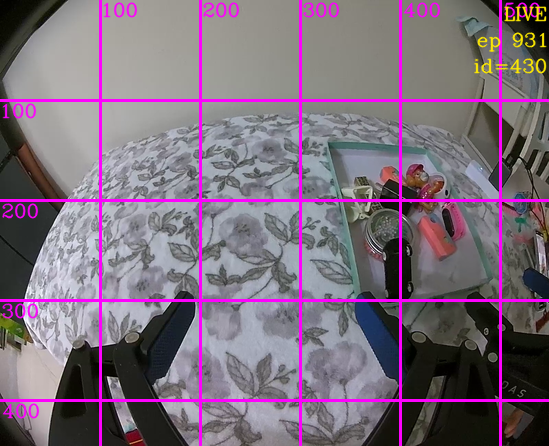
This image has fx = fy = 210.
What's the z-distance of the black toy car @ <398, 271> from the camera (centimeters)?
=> approx. 19.8 cm
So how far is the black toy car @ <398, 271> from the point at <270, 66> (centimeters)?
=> approx. 53.1 cm
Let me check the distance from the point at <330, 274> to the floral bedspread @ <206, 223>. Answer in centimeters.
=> approx. 19.7 cm
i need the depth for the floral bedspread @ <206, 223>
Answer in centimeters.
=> approx. 31.4 cm
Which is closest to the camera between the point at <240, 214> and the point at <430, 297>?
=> the point at <430, 297>
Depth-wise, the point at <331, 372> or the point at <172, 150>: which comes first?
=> the point at <331, 372>
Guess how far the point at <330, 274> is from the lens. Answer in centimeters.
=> approx. 24.8 cm
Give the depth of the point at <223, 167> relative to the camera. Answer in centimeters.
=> approx. 38.8 cm
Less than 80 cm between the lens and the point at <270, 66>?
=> yes
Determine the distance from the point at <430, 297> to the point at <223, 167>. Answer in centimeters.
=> approx. 40.5 cm
